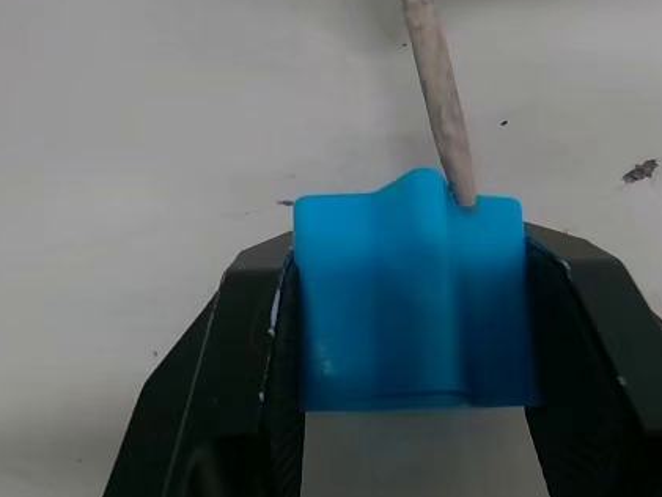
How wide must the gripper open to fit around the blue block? roughly 0.029 m
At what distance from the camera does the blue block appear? roughly 0.076 m
